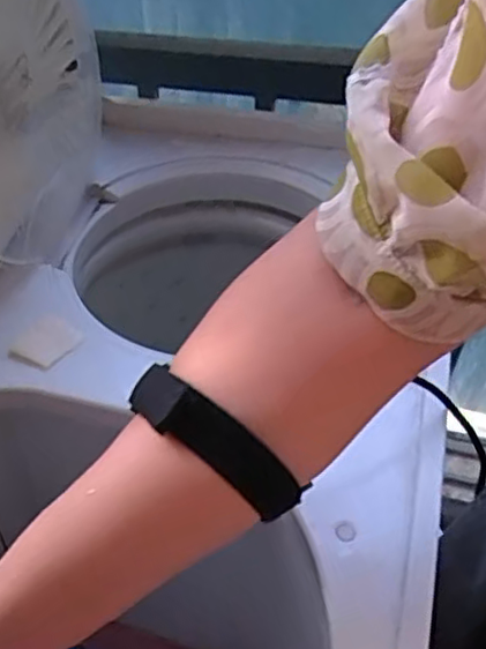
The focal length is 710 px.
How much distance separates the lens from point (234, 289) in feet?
1.014

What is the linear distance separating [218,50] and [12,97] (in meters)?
0.290

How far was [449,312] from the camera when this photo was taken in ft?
0.915

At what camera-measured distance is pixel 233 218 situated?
70.1 cm

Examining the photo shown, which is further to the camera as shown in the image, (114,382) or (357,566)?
(114,382)

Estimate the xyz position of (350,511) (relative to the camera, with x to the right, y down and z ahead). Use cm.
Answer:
(5.9, 10.6, 41.3)

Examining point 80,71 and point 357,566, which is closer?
point 357,566

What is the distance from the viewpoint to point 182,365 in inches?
11.98

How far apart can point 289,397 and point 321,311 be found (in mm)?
36

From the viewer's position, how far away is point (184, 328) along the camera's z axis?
77.3 centimetres

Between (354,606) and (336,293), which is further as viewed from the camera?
(354,606)

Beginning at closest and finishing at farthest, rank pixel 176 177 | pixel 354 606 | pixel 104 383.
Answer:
pixel 354 606 → pixel 104 383 → pixel 176 177

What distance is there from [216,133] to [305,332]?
0.466m

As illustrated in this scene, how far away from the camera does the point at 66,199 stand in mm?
620

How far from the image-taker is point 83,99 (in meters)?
0.643

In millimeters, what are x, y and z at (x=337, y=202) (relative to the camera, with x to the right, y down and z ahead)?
(35, -47, 290)

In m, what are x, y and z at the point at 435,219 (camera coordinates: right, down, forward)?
(0.060, -0.033, 0.245)

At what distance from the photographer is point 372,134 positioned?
0.829 feet

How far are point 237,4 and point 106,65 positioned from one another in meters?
0.200

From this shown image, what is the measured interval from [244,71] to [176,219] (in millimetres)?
184

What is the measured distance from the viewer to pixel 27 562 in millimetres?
289

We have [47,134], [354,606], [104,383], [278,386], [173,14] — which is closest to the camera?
[278,386]

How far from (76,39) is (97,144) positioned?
0.300 feet
